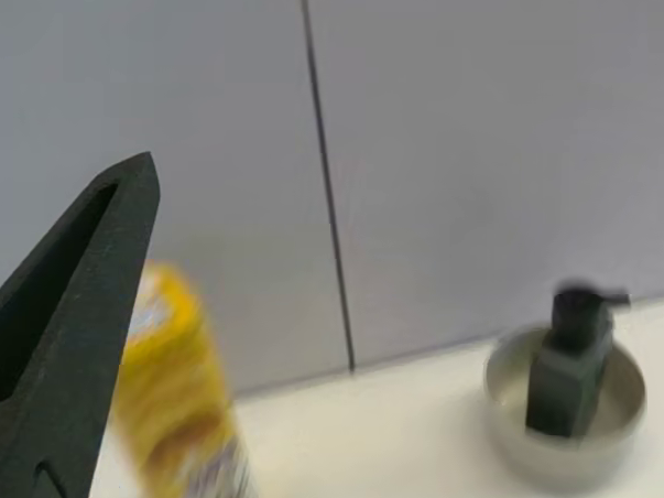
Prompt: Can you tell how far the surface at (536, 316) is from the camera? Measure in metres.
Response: about 0.632 meters

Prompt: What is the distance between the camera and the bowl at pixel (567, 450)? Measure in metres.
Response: about 0.491 meters

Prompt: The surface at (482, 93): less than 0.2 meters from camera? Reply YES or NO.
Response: NO

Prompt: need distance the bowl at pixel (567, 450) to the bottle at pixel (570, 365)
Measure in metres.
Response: about 0.068 meters

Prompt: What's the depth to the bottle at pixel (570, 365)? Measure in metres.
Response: about 0.462 meters

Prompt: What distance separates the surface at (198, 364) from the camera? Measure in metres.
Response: about 0.393 meters

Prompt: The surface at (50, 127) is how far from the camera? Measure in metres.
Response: about 0.422 meters

